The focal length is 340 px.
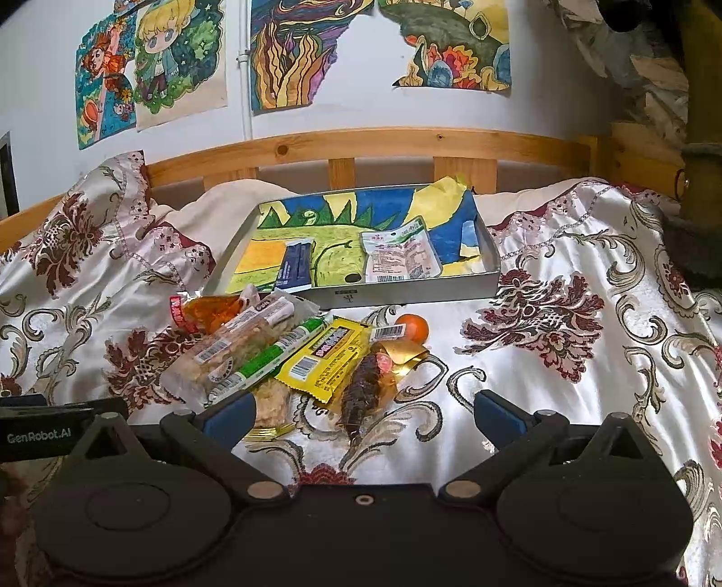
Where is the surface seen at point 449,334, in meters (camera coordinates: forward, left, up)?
(0.316, -0.080, -0.021)

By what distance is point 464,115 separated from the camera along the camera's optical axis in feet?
1.797

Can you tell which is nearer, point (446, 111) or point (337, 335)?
point (337, 335)

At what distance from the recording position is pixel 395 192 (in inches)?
20.42

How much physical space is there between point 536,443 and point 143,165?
0.760 m

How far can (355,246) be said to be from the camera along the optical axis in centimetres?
45.6

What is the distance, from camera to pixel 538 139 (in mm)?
494

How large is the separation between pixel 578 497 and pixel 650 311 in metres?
0.322

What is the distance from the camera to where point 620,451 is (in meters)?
0.066

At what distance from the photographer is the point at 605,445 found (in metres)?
0.063

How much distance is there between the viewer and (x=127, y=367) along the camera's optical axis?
0.944 ft

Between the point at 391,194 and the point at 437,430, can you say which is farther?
the point at 391,194

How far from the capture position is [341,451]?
0.202 m

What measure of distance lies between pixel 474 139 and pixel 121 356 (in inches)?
24.02

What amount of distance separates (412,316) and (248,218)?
347mm

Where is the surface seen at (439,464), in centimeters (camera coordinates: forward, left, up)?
(17.5, -4.2, -8.7)

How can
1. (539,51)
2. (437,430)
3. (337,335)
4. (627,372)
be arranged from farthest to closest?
1. (539,51)
2. (337,335)
3. (627,372)
4. (437,430)

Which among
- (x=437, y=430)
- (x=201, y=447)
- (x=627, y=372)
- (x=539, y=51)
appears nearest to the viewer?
(x=201, y=447)

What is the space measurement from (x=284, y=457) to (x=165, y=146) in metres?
0.727

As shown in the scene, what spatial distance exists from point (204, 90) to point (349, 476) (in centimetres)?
73.8

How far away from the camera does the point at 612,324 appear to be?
0.839 feet

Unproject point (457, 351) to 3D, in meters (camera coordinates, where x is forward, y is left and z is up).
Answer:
(0.283, -0.080, -0.034)
